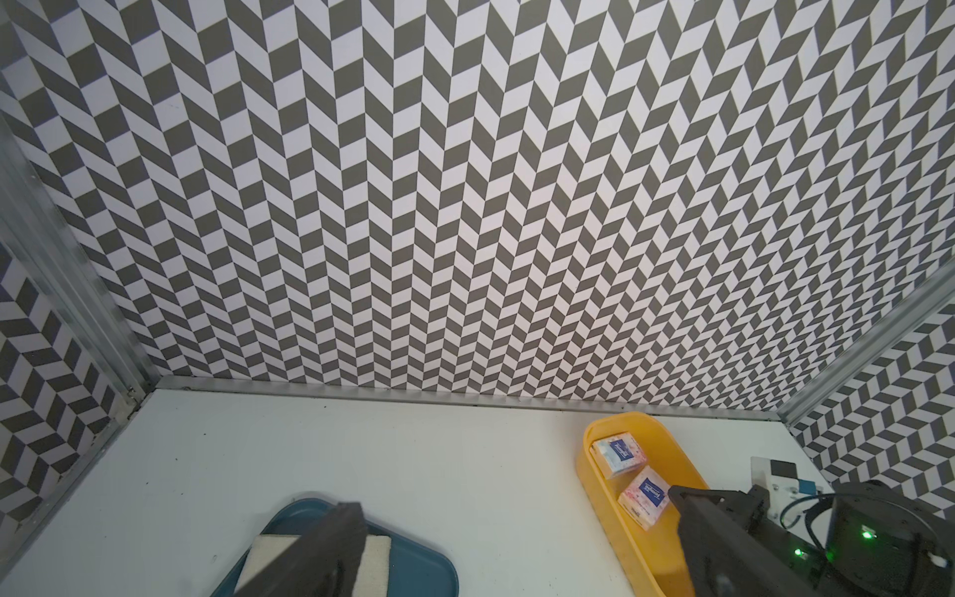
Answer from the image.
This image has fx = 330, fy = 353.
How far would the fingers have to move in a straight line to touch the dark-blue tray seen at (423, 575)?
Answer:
Approximately 37.8 centimetres.
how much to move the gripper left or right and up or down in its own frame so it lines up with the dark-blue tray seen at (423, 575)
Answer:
8.5 centimetres to the left, 33.7 centimetres down.
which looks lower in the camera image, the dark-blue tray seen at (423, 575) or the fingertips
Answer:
The dark-blue tray seen at (423, 575).
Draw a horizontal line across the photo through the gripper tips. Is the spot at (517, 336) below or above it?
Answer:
Above.
